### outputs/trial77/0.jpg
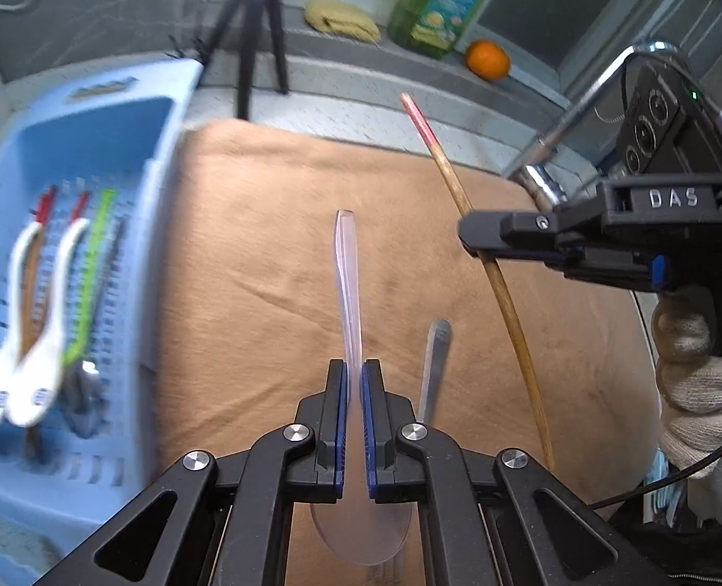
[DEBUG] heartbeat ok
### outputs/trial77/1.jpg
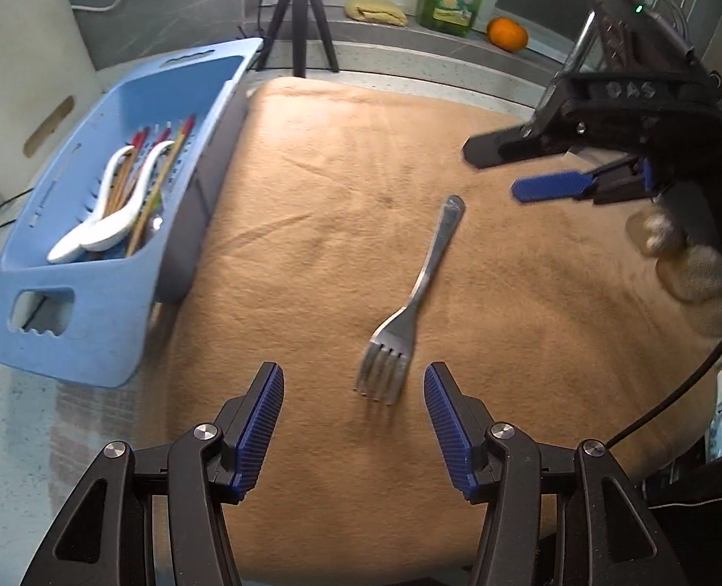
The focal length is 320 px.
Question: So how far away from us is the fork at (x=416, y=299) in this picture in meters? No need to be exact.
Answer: 0.20 meters

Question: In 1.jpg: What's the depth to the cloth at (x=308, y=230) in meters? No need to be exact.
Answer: 0.21 meters

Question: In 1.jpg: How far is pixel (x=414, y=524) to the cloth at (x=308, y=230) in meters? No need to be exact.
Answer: 0.19 meters

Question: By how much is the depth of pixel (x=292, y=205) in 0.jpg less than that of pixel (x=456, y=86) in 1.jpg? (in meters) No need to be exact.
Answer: 0.22 meters

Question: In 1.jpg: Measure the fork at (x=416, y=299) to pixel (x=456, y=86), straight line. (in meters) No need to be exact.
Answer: 0.45 meters

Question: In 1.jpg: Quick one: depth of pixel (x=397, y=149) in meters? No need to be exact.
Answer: 0.27 meters

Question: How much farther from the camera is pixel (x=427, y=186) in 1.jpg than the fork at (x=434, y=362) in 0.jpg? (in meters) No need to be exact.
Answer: 0.04 meters

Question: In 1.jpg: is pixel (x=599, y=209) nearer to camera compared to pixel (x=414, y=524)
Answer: No

